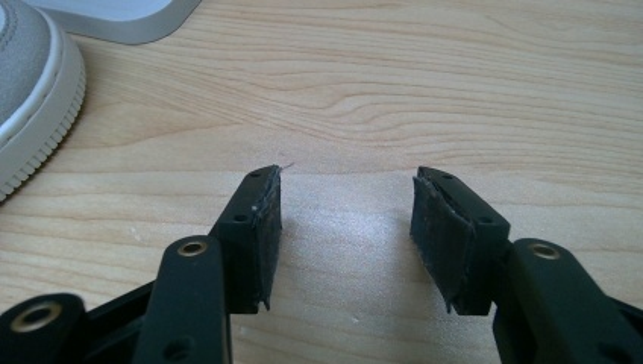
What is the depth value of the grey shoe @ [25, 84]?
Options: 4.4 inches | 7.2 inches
4.4 inches

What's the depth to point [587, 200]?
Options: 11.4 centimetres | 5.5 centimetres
11.4 centimetres

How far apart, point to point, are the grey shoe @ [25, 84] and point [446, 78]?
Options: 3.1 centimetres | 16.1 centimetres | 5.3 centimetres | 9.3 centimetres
16.1 centimetres

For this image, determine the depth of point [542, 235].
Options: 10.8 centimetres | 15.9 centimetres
10.8 centimetres

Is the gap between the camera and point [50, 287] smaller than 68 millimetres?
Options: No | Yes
No

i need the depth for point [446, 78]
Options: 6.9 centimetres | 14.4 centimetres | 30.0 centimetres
14.4 centimetres

